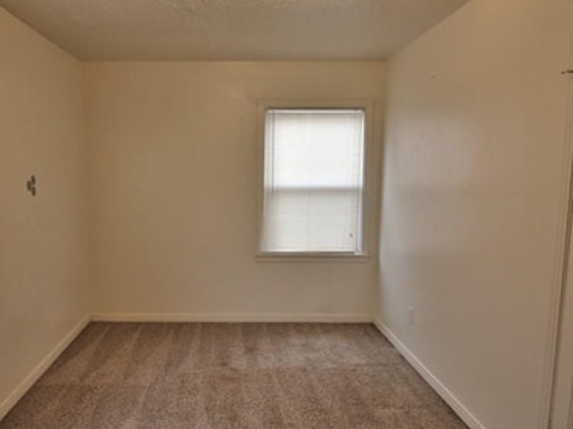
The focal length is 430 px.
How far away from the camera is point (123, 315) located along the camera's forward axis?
3.96 m

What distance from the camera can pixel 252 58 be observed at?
3837 millimetres

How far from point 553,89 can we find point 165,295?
130 inches

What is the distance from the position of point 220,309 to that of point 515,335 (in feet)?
8.42

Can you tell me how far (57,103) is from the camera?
125 inches

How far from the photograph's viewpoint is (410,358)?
11.2 feet

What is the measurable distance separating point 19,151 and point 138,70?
1.60 m

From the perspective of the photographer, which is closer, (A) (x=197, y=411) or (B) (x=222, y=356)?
(A) (x=197, y=411)

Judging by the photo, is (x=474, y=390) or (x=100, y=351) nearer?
(x=474, y=390)

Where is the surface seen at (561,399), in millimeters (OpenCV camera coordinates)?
(1105, 766, 1937)

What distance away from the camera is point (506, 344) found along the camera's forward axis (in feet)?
7.55

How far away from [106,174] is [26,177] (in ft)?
4.02

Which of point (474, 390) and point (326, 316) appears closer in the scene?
point (474, 390)

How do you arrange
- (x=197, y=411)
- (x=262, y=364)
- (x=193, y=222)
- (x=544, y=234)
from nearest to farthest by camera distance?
1. (x=544, y=234)
2. (x=197, y=411)
3. (x=262, y=364)
4. (x=193, y=222)

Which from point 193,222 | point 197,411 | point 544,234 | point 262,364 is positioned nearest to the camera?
point 544,234

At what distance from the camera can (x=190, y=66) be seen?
3.86 metres

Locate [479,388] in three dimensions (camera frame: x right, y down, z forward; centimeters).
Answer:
(104, 97, 254)

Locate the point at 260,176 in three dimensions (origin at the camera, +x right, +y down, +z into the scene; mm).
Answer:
(-269, -350, 4008)

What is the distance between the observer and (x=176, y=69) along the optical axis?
151 inches

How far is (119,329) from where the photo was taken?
377cm

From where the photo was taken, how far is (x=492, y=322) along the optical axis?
95.0 inches

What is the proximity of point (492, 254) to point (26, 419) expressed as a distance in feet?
9.10

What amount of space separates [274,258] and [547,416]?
2484mm
